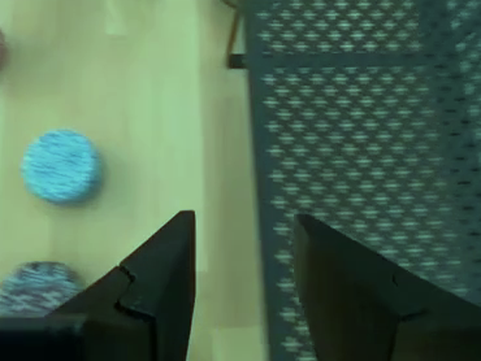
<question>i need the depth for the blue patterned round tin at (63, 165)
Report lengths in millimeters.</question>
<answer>about 355 mm</answer>
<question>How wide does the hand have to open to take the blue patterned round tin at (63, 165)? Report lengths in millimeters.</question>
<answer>about 66 mm</answer>
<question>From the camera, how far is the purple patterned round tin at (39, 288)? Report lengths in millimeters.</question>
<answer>about 327 mm</answer>
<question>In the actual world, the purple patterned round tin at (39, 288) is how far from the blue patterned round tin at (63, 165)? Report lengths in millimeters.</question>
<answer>about 100 mm</answer>
